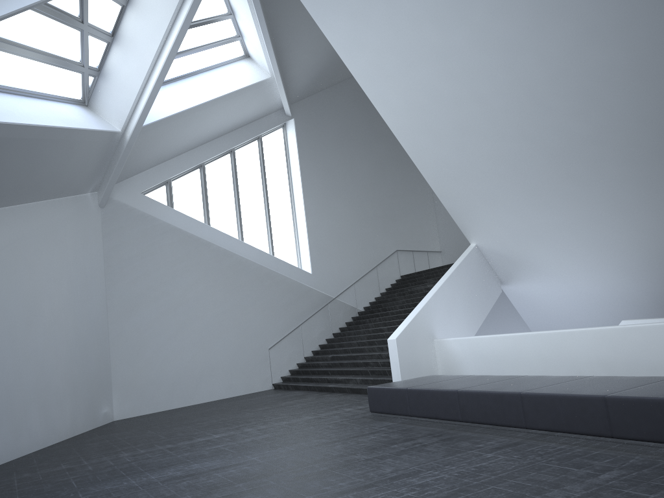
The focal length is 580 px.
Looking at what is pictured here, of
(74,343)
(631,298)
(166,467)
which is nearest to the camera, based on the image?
(166,467)

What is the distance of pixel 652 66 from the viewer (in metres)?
8.80

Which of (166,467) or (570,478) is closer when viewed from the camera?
(570,478)

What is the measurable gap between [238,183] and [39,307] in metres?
9.15

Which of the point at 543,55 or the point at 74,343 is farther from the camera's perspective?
the point at 74,343

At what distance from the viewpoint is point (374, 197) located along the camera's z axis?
24.1 meters

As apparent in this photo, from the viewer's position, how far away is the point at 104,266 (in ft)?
49.8

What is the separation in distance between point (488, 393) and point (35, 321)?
896 centimetres

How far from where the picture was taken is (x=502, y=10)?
955 cm

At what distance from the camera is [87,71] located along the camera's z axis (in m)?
12.8

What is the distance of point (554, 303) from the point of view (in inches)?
710

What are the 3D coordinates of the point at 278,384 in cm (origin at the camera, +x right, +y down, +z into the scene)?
(-168, 424, 1803)

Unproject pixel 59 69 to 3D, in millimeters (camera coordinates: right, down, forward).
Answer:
(-5633, -3718, 11881)

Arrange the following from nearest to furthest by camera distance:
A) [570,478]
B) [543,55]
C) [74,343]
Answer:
1. [570,478]
2. [543,55]
3. [74,343]

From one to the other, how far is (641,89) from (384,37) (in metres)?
5.04

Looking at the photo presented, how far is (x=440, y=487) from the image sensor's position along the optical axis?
5455mm

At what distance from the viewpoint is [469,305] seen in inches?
646

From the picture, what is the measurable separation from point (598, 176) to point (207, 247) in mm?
11053

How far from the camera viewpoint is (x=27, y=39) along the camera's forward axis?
1030 centimetres

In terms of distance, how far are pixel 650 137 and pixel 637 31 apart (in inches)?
89.1

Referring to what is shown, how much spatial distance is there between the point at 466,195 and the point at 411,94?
3683 millimetres

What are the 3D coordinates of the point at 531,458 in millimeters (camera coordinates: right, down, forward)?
(2129, 2233, 6140)

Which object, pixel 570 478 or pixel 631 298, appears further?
pixel 631 298
